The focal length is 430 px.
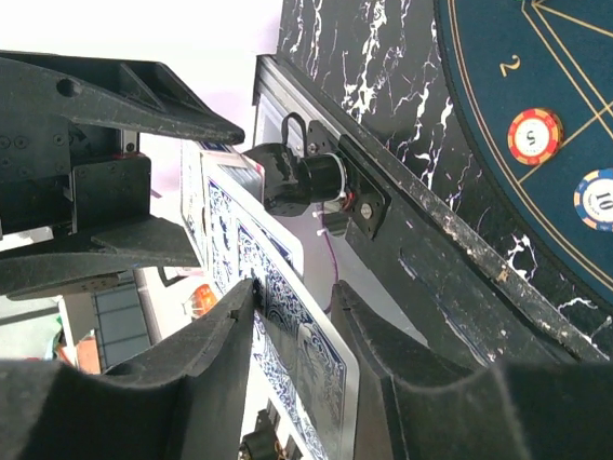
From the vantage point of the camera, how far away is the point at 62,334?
265.4 centimetres

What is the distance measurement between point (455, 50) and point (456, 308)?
24.7 centimetres

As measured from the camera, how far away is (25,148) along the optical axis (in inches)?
7.87

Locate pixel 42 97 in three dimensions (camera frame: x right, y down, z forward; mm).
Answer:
(-116, -58, 182)

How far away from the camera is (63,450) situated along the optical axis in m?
0.034

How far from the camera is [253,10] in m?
0.686

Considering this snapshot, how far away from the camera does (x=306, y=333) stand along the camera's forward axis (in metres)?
0.115

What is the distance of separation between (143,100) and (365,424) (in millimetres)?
193

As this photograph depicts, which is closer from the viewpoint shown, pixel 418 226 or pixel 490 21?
pixel 490 21

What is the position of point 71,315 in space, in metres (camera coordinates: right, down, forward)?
(-0.533, 0.195, 0.943)

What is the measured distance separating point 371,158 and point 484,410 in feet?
1.634

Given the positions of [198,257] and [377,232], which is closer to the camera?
[198,257]

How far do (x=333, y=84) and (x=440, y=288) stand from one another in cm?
29.6

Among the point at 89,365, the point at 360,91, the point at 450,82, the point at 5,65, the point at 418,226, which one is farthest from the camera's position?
the point at 89,365

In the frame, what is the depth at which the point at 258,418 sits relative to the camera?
107.0 cm

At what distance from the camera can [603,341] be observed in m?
0.306

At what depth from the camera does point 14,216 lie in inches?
8.28

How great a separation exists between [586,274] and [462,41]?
212 mm

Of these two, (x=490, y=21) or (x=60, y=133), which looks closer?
(x=60, y=133)

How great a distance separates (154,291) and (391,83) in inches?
98.65

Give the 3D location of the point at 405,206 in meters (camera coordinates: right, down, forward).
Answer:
(0.112, -0.026, 0.482)

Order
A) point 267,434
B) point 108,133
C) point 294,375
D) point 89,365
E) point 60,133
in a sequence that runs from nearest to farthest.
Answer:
point 294,375 < point 60,133 < point 108,133 < point 267,434 < point 89,365

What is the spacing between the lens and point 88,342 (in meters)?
2.395
